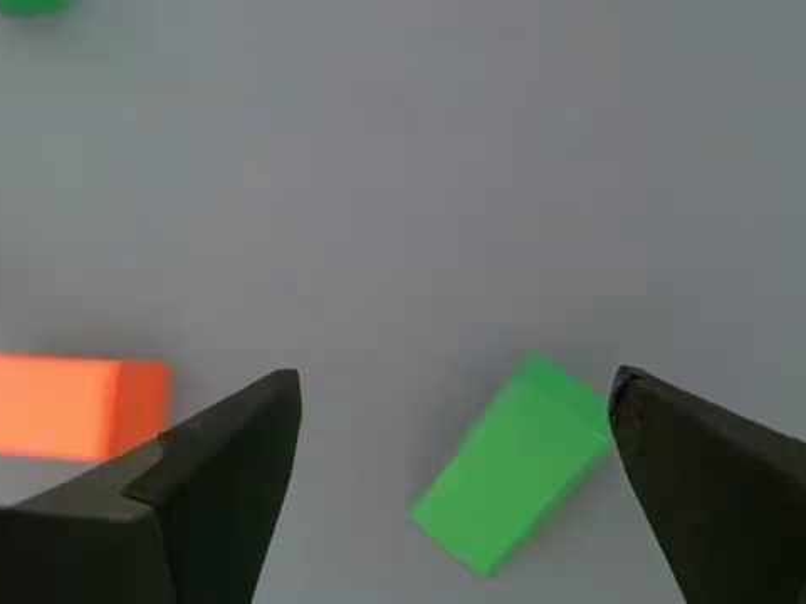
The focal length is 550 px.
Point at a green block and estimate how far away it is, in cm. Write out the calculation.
Location: (541, 437)
Edge pixels: (450, 552), (582, 385)
Apparent size = √((582 − 450)² + (552 − 385)²) = 213 px
Physical size ≈ 6.1 cm
Depth = focal length × physical size ÷ apparent size = 550 × 6.1 ÷ 213 = 15.8 cm
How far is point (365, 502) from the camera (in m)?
0.168
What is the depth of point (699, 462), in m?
0.080
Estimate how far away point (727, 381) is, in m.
0.155
